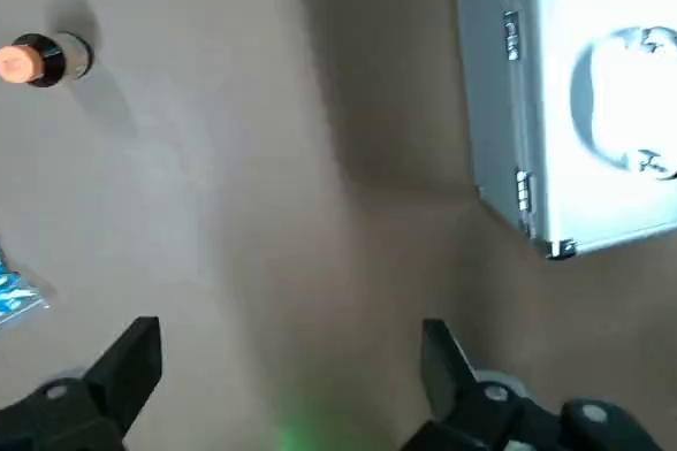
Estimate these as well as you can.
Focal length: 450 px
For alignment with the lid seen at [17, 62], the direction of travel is left.
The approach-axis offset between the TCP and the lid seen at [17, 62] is 0.20 metres.
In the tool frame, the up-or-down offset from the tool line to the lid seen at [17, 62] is 0.12 metres up.
